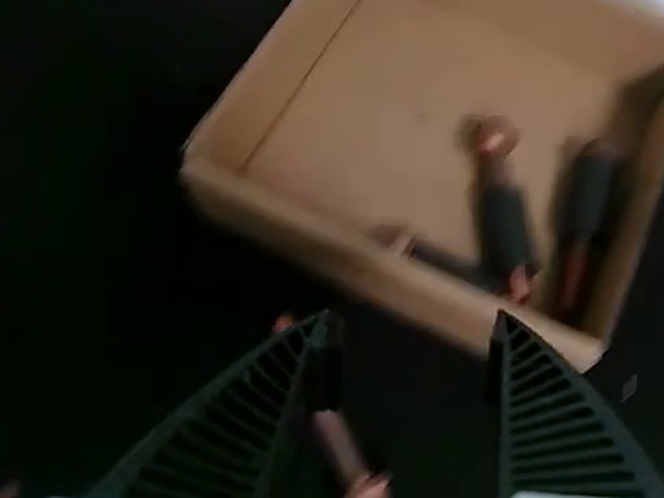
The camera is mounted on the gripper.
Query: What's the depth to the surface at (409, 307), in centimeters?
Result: 22.7 cm.
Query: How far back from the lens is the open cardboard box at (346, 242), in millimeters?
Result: 207 mm.
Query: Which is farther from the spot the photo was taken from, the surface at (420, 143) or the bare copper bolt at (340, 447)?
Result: The surface at (420, 143).
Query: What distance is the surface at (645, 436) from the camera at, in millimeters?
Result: 213 mm.
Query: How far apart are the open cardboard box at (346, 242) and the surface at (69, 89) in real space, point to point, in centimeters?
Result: 15.6 cm.
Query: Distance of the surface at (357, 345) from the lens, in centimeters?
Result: 23.1 cm.
